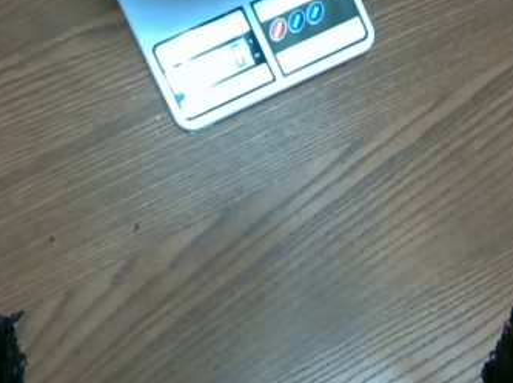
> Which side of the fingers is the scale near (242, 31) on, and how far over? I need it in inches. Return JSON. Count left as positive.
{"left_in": 0.6}
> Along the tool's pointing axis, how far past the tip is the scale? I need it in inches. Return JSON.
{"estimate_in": 10.8}
